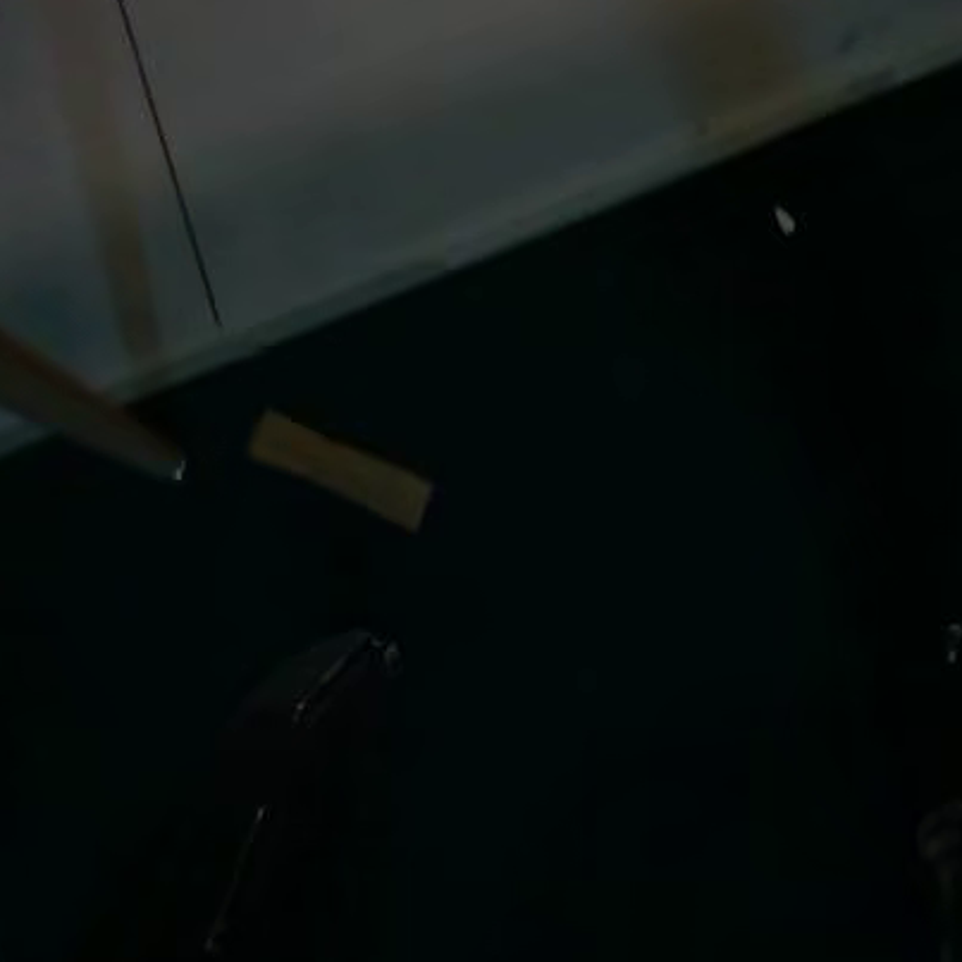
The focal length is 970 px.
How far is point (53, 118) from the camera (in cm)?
75.7
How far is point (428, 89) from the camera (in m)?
0.701
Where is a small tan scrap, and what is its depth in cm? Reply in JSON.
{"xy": [340, 471], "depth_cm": 71.8}
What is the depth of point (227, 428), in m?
0.731
